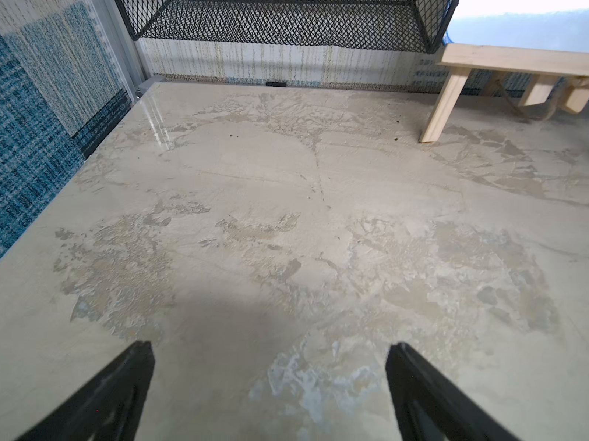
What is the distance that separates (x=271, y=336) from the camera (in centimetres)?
15.8

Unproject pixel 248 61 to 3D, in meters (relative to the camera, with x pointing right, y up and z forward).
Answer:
(-0.071, 0.228, 0.367)

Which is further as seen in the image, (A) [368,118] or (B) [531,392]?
(A) [368,118]

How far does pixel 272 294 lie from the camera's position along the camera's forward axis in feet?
0.57

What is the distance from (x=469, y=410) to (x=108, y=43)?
501mm

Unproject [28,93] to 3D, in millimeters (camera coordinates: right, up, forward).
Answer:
(-302, 136, 250)

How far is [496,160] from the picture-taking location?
10.62 inches

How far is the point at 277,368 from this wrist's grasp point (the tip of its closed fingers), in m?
0.06

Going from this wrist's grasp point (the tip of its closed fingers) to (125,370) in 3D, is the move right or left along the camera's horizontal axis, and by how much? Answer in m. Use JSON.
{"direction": "left", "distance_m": 0.048}

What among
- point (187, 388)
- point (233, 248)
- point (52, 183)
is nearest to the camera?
point (187, 388)

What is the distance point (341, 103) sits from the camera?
32.8 cm

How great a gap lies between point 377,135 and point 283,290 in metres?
0.20

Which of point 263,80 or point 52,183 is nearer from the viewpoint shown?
point 52,183

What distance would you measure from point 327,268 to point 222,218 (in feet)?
0.31

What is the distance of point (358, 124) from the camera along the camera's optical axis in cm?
29.7

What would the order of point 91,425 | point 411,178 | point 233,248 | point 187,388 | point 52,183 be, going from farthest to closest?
point 52,183 → point 411,178 → point 233,248 → point 187,388 → point 91,425

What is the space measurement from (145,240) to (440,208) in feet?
0.83

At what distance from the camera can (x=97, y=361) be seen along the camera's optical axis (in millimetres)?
144

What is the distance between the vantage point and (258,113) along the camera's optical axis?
30.7 cm

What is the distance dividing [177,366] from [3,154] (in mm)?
291

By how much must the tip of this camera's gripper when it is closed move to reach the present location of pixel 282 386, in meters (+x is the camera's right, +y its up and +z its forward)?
(0.001, -0.040, 0.046)

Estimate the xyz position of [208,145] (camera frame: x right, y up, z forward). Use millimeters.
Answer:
(-97, 79, 268)

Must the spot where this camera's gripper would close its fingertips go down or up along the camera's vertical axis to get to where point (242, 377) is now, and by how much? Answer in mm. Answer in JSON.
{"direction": "down", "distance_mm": 37}

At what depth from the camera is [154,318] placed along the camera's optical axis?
0.16 m

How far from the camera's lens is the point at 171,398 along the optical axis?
0.14 m

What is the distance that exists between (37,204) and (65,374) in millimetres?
227

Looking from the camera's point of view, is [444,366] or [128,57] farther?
[128,57]
